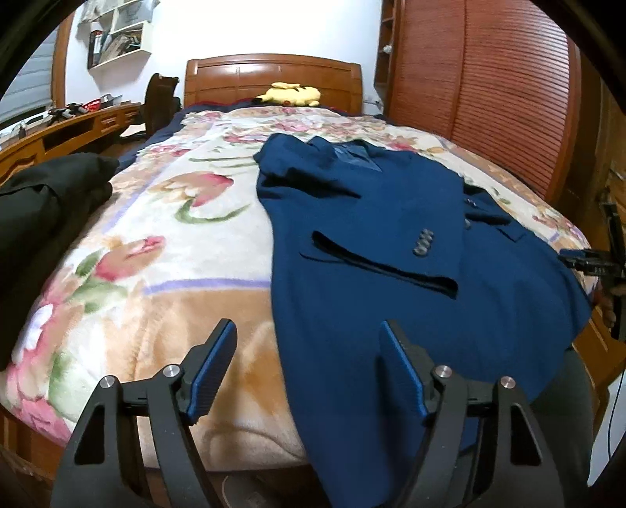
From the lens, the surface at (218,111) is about 51.6 inches away.
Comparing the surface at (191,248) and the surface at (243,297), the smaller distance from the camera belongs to the surface at (243,297).
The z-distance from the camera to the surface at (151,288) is 6.0 inches.
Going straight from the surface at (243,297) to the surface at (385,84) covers 87.6 inches.
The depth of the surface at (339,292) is 6.5 inches.
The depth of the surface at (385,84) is 62.2 inches.
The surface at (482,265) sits 7.7 inches from the camera.
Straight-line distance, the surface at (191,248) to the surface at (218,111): 61.6 inches.
